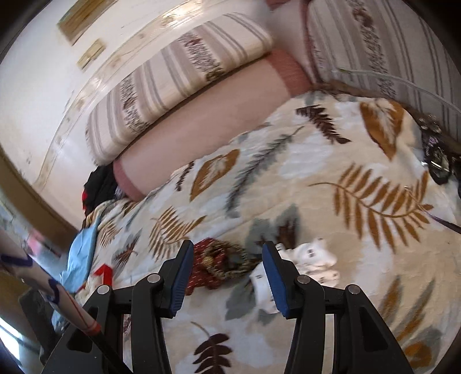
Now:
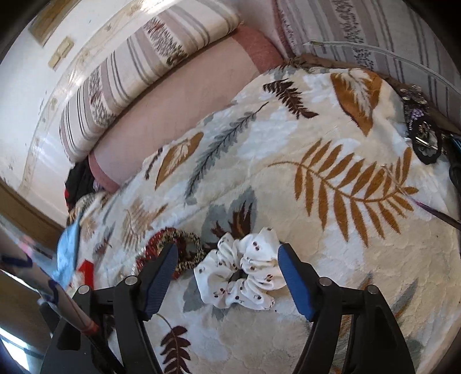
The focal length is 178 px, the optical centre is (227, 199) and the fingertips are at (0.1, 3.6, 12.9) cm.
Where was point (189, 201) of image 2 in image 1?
[231, 215]
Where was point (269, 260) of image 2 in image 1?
[323, 265]
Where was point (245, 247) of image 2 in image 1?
[299, 255]
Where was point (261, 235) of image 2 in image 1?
[314, 244]
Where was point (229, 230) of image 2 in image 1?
[276, 242]
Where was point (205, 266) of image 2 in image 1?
[261, 273]
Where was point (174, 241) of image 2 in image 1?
[221, 251]
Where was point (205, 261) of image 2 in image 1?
[258, 269]
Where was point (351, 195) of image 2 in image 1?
[380, 212]
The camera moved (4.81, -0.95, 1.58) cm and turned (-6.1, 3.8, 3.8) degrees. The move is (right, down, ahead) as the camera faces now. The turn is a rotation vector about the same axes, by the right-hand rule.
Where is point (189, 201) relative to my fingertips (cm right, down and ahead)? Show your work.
Same point in image 1: (231, 215)
Lens distortion: small
Corrected for the turn = (231, 215) rotated by (6.1, -3.8, -3.8) degrees = (220, 196)
Disparity in x = 220 − 189 = 31 px
Pixels from centre = 220 − 227 = -7 px
Depth = (focal length × move right − pixels from centre × move ahead) ÷ disparity = (178 × 4.81 − (-7) × 1.58) ÷ 31 = (856.18 − (-11.06)) ÷ 31 = 867.24 ÷ 31 = 28.0 cm
Right of the camera = (x − centre x) × depth ÷ focal length = (189 − 227) × 28.0 ÷ 178 = -6.0 cm
Down from the camera = (y − centre y) × depth ÷ focal length = (201 − 199) × 28.0 ÷ 178 = 0.3 cm
From the fingertips = (right, down, depth) − fingertips = (-6.0, 0.3, 28.0) − (0.1, 3.6, 12.9) = (-6.1, -3.3, 15.1) cm
Between the fingers? no
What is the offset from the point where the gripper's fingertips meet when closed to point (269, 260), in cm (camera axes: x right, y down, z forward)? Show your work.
Same point in image 1: (323, 265)
Lens distortion: too large to triangulate
Estimated depth ≈ 13.4 cm
Right of the camera ≈ 3.4 cm
Down from the camera ≈ 5.0 cm
From the fingertips = (right, down, depth) − fingertips = (3.4, 5.0, 13.4) − (0.1, 3.6, 12.9) = (3.3, 1.4, 0.5) cm
Between the fingers? maybe
